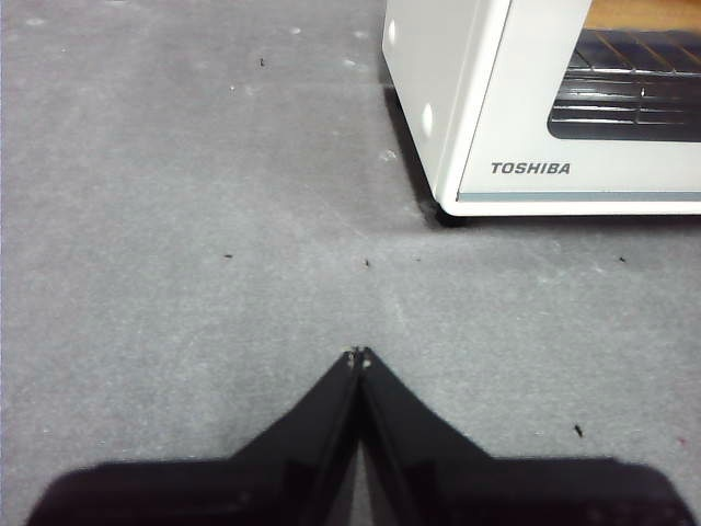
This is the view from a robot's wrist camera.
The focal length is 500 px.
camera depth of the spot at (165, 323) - 9 inches
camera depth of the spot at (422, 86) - 11 inches
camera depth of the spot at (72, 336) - 9 inches
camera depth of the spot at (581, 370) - 9 inches
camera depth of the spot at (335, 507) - 4 inches
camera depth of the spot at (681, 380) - 9 inches
